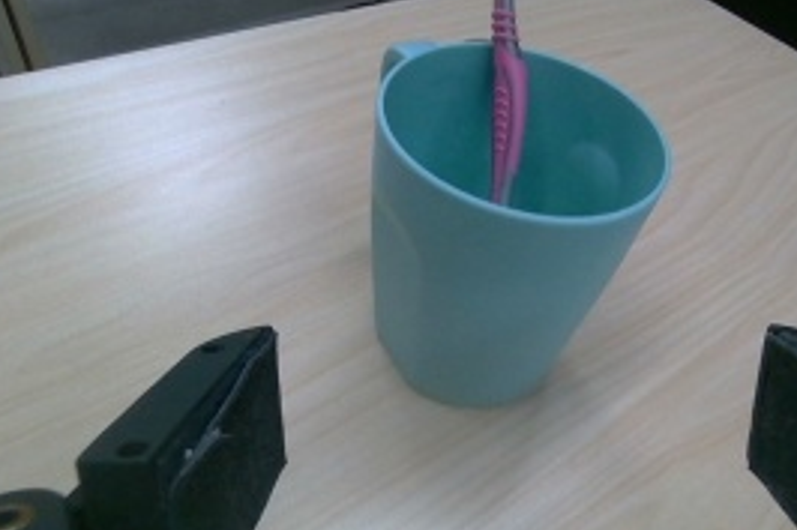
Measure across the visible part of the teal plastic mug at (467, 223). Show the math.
Real size ≈ 7.7 cm
Endpoints: (372, 220), (638, 230)
Size in the image = √((638 - 372)² + (230 - 220)²) = 266 px
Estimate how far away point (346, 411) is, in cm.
23.3
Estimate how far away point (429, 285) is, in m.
0.194
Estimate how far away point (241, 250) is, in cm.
27.2
